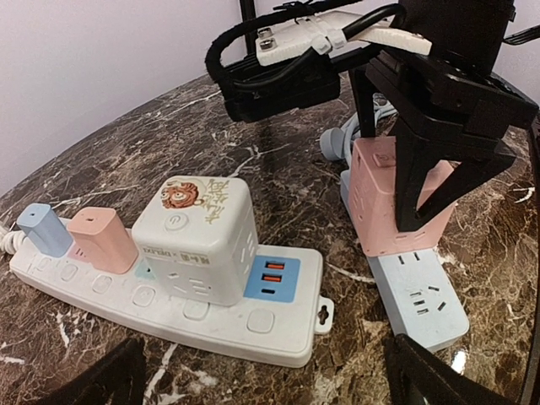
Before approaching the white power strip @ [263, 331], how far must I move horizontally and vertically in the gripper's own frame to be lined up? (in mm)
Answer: 2 mm left and 43 mm down
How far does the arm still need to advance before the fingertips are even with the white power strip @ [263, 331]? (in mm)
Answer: 50 mm
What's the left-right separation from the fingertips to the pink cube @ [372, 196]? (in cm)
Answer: 6.0 cm right
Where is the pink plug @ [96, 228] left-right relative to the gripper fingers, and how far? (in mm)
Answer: 116 mm left
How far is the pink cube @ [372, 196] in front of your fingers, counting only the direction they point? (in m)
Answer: 0.084 m
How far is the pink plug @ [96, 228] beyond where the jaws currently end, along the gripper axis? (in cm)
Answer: 8.9 cm
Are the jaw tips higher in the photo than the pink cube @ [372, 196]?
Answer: no
